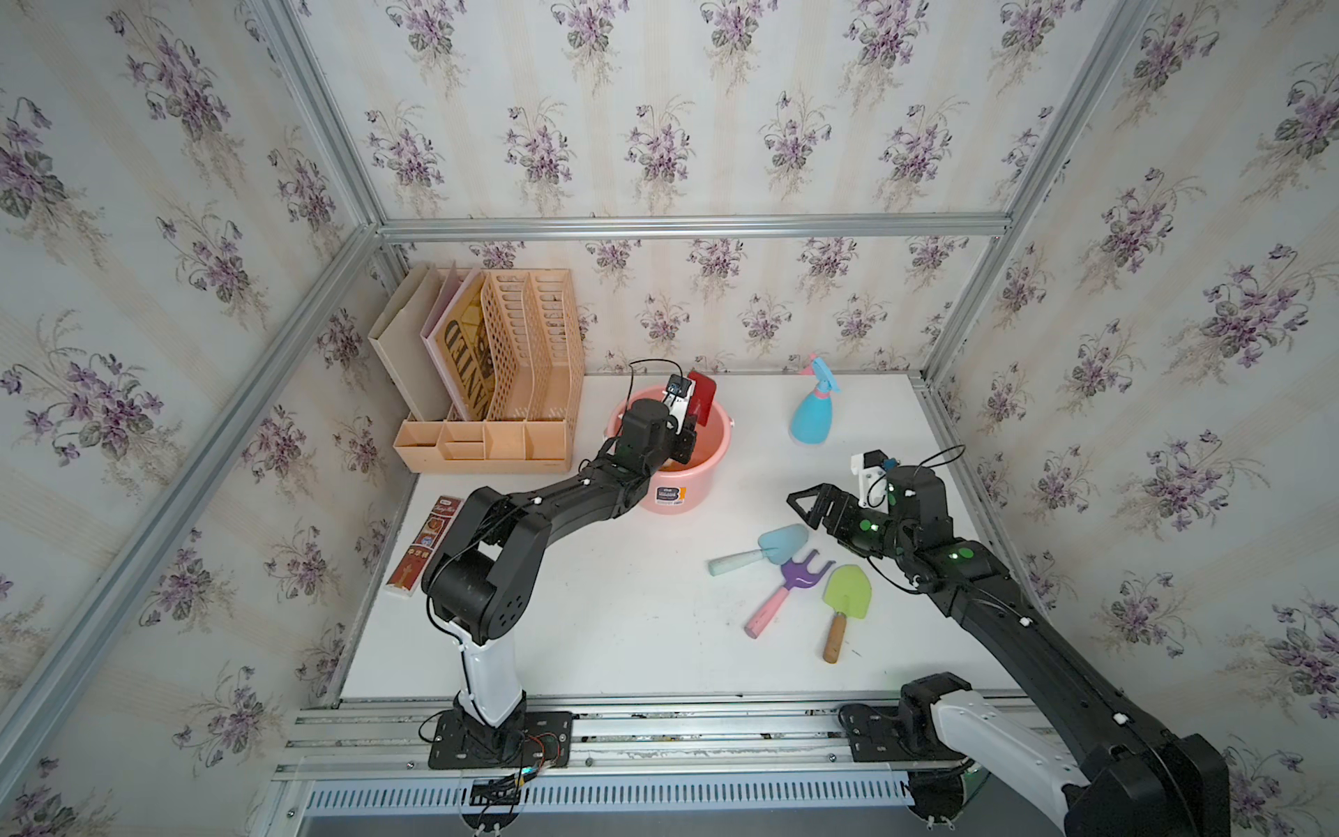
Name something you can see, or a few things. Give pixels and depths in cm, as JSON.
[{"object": "green shovel wooden handle", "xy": [847, 589], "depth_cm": 88.9}, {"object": "blue pink spray bottle", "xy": [812, 425], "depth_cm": 110.0}, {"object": "pink yellow magazine", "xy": [457, 334], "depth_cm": 94.3}, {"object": "purple rake pink handle", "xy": [793, 574], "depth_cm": 91.0}]
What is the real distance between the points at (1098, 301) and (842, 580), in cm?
62.5
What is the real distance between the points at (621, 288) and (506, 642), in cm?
76.7
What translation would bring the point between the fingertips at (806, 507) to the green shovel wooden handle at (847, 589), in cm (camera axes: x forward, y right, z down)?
7.8, 9.2, 15.5
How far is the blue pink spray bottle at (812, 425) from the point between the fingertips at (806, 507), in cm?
32.9
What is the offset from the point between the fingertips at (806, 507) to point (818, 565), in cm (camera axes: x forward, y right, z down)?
10.6, 4.9, 12.2
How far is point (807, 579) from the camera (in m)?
0.89
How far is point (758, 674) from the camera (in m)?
0.83
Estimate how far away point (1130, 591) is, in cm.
77.3
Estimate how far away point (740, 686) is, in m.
0.80
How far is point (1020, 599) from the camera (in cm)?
52.5
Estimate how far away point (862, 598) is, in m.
0.88
